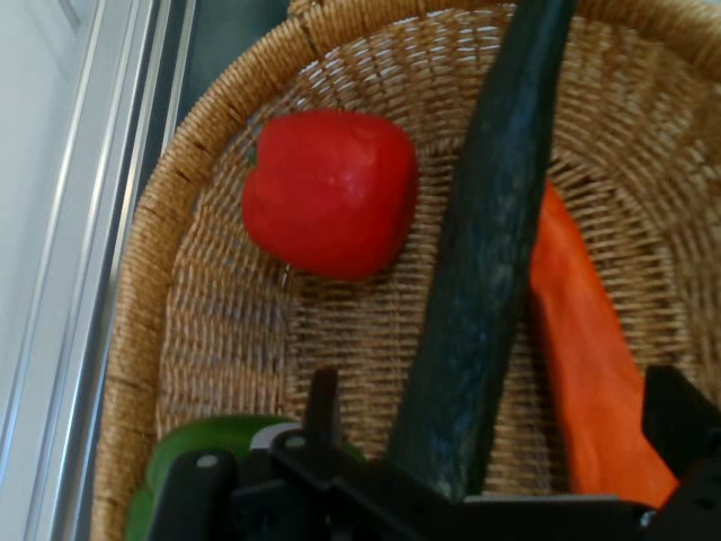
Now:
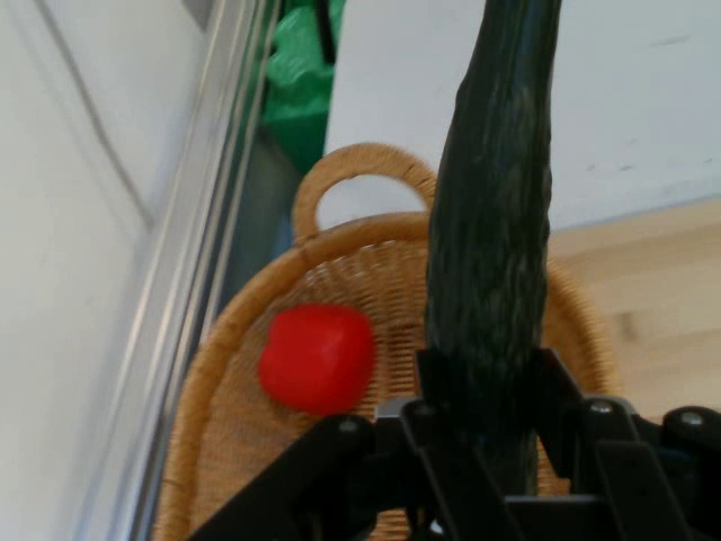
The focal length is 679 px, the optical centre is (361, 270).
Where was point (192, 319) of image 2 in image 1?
[142, 151]
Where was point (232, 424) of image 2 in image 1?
[207, 292]
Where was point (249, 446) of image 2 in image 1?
[233, 323]
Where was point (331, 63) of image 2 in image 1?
out of view
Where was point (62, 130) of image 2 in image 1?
out of view
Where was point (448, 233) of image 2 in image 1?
moved
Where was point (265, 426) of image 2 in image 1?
[255, 295]
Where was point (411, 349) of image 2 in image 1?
hidden
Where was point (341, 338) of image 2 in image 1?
[372, 160]
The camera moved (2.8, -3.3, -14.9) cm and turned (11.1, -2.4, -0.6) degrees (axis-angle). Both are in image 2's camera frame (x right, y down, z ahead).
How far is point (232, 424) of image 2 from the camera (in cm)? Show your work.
Match in image 1: (207, 292)
Lens distortion: small
Without the rotation = (207, 292) rotated by (-11.1, 2.4, 0.6) degrees = (232, 424)
Parallax in x = 232 - 232 = 0 px, too small to triangulate
Depth ≈ 45.5 cm
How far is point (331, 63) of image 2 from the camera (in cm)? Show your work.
Match in image 1: out of view, so can't triangulate
Depth ≈ 82.0 cm
